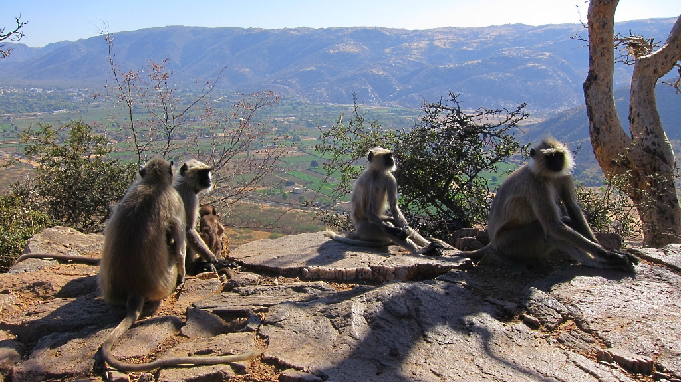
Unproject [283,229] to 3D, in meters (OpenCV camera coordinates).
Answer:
(-1.33, 0.90, 10.26)

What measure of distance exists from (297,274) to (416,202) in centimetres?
333

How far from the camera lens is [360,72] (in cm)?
5538

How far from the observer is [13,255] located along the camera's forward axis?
5.41 metres

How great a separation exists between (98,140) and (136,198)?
539 centimetres

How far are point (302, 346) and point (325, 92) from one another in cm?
4848

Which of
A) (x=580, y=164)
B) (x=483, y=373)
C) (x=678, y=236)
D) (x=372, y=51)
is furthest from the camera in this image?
(x=372, y=51)

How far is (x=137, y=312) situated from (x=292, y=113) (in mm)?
29705

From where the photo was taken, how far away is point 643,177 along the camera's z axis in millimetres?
7848

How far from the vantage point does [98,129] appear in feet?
29.6

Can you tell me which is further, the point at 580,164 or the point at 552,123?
the point at 552,123

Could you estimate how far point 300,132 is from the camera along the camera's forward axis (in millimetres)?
11328

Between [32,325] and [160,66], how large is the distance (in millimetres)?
6800

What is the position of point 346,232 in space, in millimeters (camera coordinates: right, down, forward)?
(95, 622, 6637)

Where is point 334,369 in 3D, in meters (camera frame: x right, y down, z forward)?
(-0.04, 1.03, 2.54)

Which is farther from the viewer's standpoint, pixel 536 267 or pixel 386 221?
pixel 386 221

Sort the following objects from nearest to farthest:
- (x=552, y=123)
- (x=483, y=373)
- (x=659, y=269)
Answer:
(x=483, y=373), (x=659, y=269), (x=552, y=123)

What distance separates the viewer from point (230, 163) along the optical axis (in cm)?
1073

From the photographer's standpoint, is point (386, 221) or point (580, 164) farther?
point (580, 164)

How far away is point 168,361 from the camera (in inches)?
102

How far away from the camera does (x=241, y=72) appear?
63062 mm

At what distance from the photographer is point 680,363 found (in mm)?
2791

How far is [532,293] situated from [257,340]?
7.67ft
